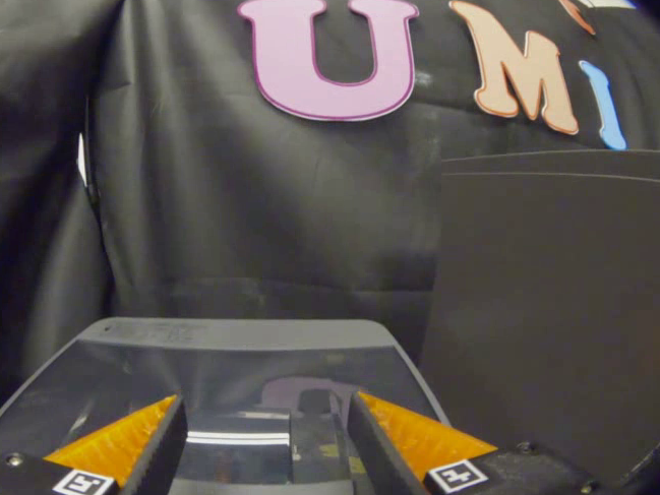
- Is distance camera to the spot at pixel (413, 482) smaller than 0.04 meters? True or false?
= False.
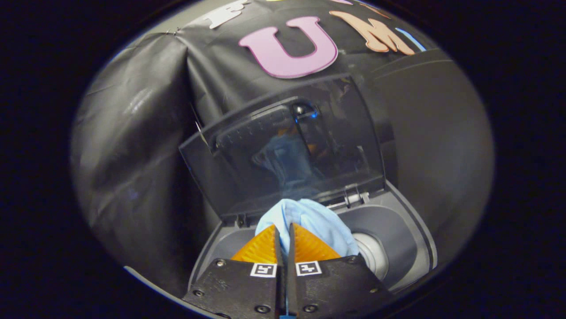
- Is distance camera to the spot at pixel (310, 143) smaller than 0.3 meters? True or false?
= True.
